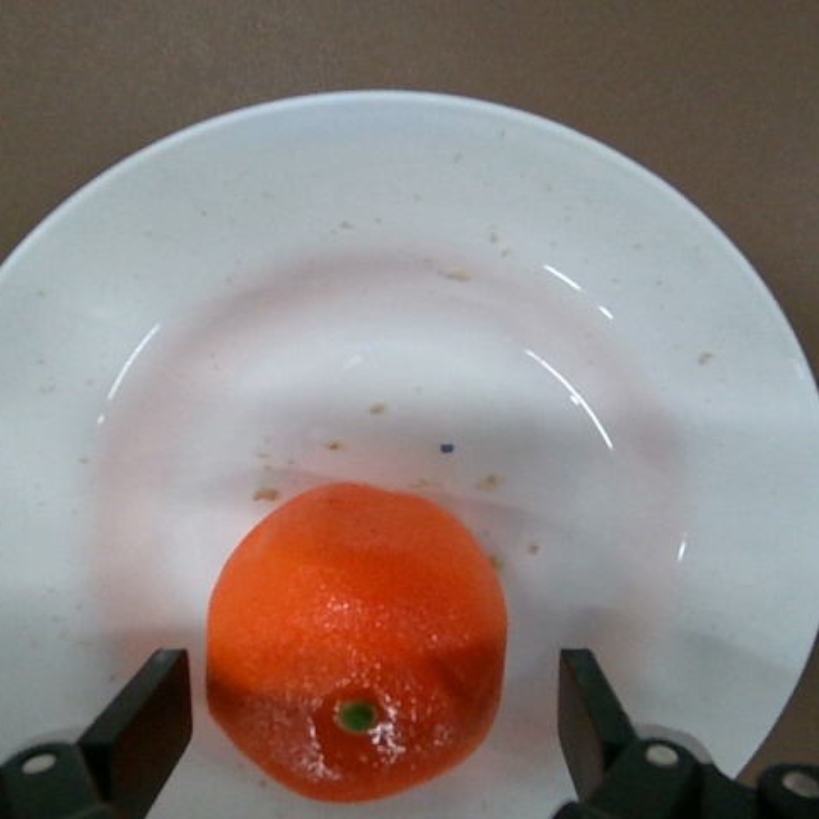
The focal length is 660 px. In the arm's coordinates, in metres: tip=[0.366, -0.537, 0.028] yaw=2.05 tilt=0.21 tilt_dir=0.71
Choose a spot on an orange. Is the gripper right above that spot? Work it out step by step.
Orange: pixel (355, 630)
Where the gripper would land: (375, 666)
Error right in the picture ~ -0.002 m
Error up in the picture ~ 0.028 m
Picture right, in the arm's axes = (cos(yaw), sin(yaw)) = (cos(2.05), sin(2.05)) = (-0.461, 0.887)
Picture up, in the arm's axes = (-sin(yaw), cos(yaw)) = (-0.887, -0.461)
Move = error right * picture right + error up * picture up = -0.002 * (-0.461, 0.887) + 0.028 * (-0.887, -0.461) = (-0.024, -0.015) m
New position = tip + move = (0.366, -0.537) + (-0.024, -0.015) = (0.342, -0.552) m
Distance to move = sqrt((-0.024)**2 + (-0.015)**2) = 0.028 m
Lined up (within 0.02 m)? 0.028 >= 0.02, so no
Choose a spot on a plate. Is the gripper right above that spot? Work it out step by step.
Plate: pixel (429, 294)
Where the gripper would land: (375, 666)
Error right in the picture ~ 0.017 m
Error up in the picture ~ 0.088 m
Picture right, in the arm's axes = (cos(yaw), sin(yaw)) = (cos(2.05), sin(2.05)) = (-0.461, 0.887)
Picture up, in the arm's axes = (-sin(yaw), cos(yaw)) = (-0.887, -0.461)
Move = error right * picture right + error up * picture up = 0.017 * (-0.461, 0.887) + 0.088 * (-0.887, -0.461) = (-0.086, -0.025) m
New position = tip + move = (0.366, -0.537) + (-0.086, -0.025) = (0.280, -0.562) m
Distance to move = sqrt((-0.086)**2 + (-0.025)**2) = 0.090 m
Lined up (within 0.02 m)? 0.090 >= 0.02, so no
